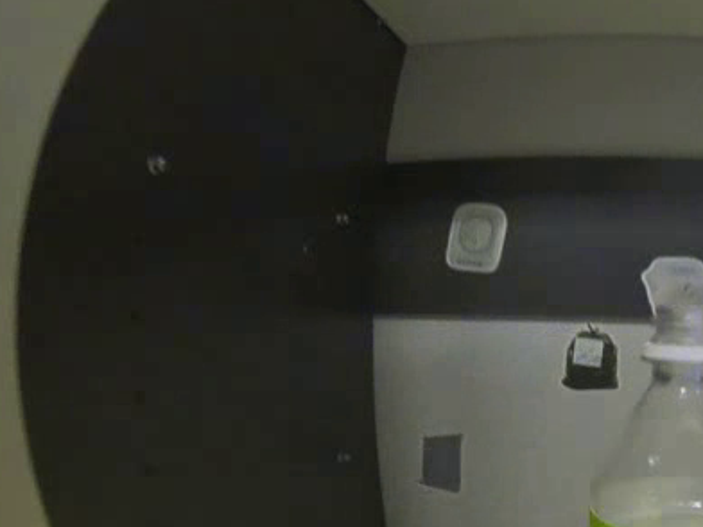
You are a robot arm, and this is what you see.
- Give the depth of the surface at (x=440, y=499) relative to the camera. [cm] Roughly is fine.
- 35 cm.
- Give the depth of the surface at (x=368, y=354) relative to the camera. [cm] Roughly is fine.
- 38 cm.
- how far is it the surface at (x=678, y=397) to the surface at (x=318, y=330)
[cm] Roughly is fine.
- 23 cm.
